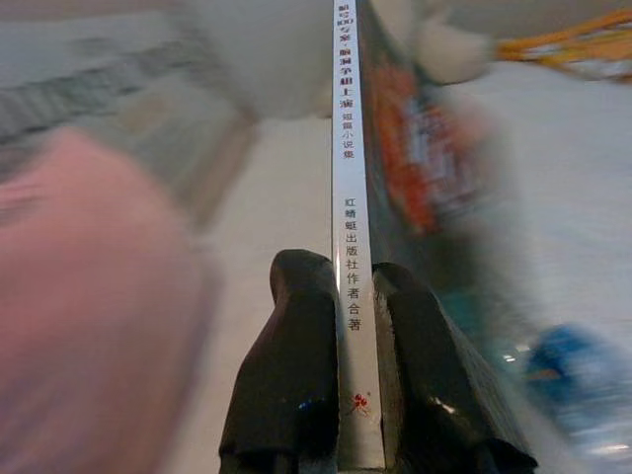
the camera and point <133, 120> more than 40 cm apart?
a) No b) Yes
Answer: b
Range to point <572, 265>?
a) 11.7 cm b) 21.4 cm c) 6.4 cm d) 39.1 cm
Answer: d
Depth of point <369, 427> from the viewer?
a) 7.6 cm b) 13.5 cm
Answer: a
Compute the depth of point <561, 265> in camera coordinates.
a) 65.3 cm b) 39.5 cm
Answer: b
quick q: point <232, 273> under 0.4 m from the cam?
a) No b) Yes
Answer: a
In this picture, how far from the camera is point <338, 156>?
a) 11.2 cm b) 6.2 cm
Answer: a
